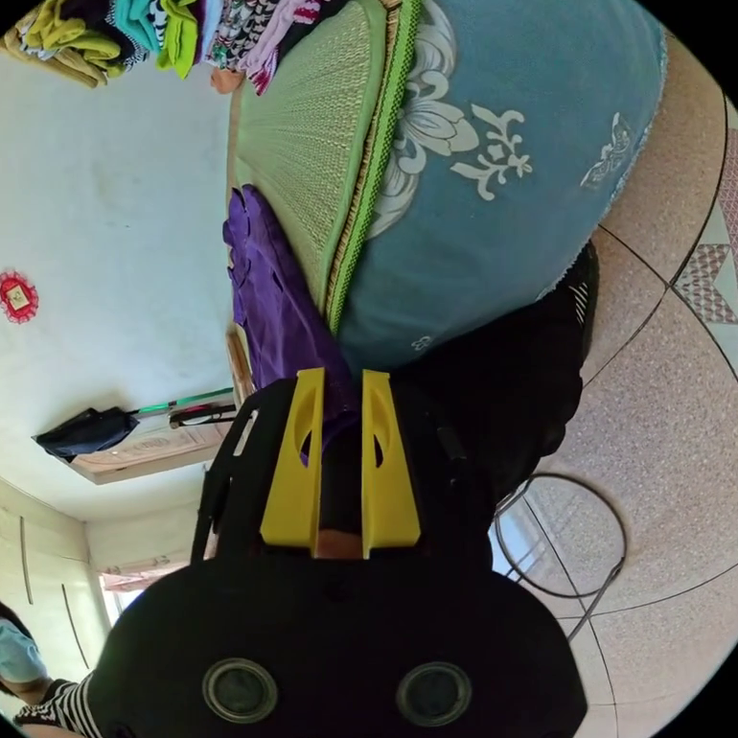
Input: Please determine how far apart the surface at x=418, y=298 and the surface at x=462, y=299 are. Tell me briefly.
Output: The surface at x=462, y=299 lies at a distance from the surface at x=418, y=298 of about 0.037 meters.
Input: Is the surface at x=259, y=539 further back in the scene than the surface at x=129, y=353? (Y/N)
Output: N.
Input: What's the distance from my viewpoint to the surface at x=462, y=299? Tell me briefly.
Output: The camera sees the surface at x=462, y=299 at a depth of 0.187 meters.
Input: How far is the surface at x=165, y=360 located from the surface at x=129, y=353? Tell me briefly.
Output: Measured in 3D, the distance from the surface at x=165, y=360 to the surface at x=129, y=353 is 0.203 meters.
